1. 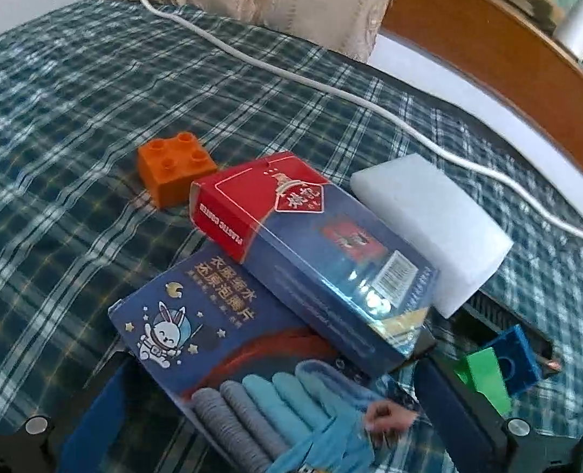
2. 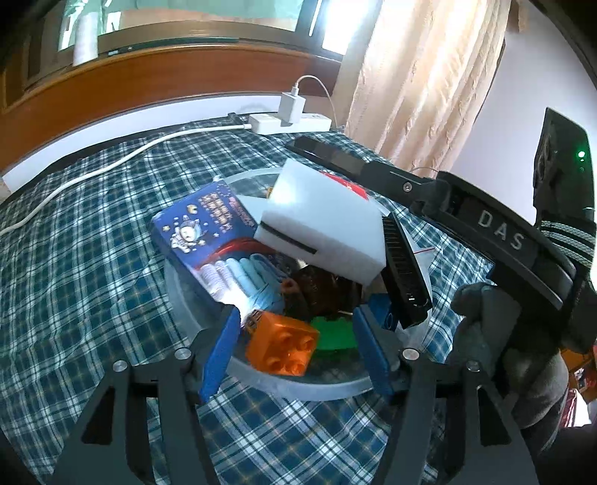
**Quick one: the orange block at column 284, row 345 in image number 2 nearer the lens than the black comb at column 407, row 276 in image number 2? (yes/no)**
Yes.

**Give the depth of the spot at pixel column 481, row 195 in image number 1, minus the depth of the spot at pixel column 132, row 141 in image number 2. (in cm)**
-4.7 cm.

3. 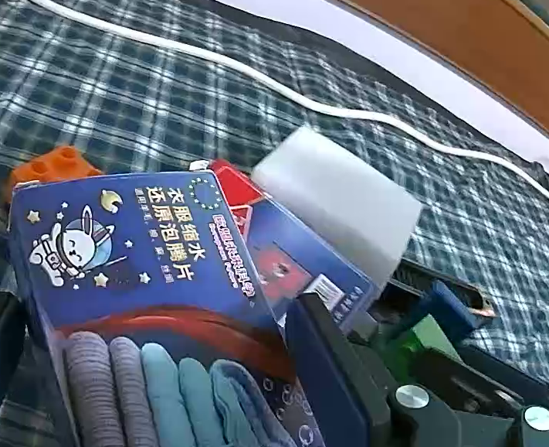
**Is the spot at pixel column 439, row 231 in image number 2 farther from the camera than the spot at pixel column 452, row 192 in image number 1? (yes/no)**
Yes.

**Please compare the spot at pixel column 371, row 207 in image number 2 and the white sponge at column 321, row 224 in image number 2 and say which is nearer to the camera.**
The white sponge at column 321, row 224 in image number 2.

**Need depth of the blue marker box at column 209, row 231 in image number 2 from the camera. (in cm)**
About 12.9 cm.

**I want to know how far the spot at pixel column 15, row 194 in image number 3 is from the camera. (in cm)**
About 10.0 cm.

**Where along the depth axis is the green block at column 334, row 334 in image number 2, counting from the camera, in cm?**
About 13.6 cm.

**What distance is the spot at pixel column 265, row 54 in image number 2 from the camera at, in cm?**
About 34.7 cm.

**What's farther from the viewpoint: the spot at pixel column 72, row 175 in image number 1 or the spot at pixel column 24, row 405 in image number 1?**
The spot at pixel column 72, row 175 in image number 1.

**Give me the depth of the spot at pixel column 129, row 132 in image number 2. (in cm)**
About 30.5 cm.

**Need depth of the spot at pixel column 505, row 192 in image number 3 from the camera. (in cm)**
About 48.4 cm.

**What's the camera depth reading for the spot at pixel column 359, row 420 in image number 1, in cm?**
About 9.2 cm.

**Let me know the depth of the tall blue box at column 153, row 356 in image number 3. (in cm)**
About 10.2 cm.

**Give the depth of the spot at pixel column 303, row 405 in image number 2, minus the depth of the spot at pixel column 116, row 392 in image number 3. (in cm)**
3.4 cm.

